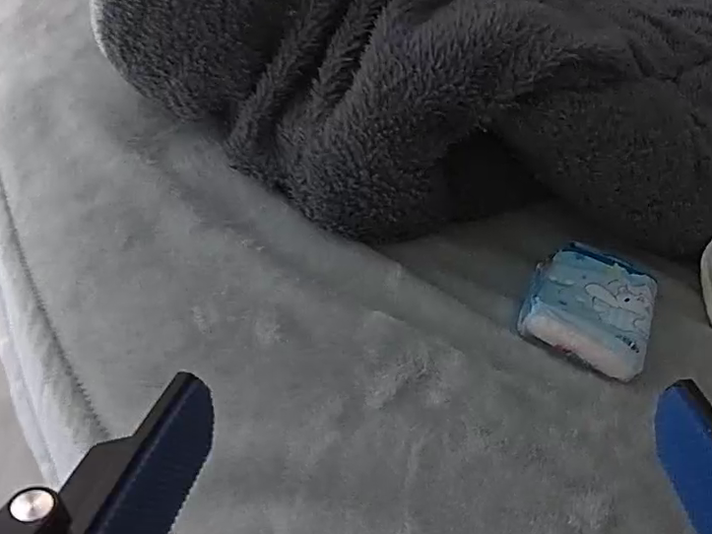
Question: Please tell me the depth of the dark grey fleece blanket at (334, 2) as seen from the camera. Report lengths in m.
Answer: About 0.266 m.

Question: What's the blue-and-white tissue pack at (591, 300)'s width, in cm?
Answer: Around 6.0 cm, I'd say.

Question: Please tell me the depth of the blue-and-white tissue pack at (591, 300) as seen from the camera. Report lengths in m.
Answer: The blue-and-white tissue pack at (591, 300) sits about 0.275 m away.

